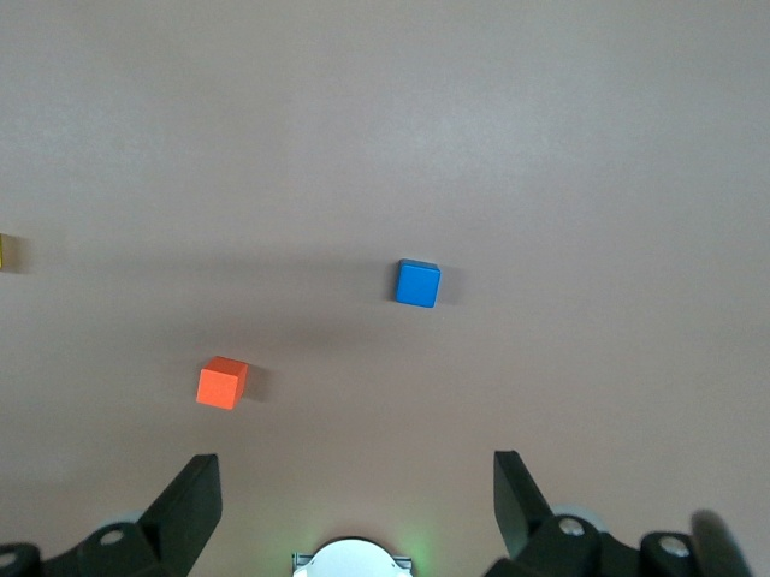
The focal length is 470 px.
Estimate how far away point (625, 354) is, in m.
0.655
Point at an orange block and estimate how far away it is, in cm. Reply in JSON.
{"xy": [223, 378], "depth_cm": 61.3}
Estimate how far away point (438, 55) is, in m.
0.574
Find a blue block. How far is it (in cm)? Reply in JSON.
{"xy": [418, 277], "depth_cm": 58.5}
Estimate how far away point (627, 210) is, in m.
0.613
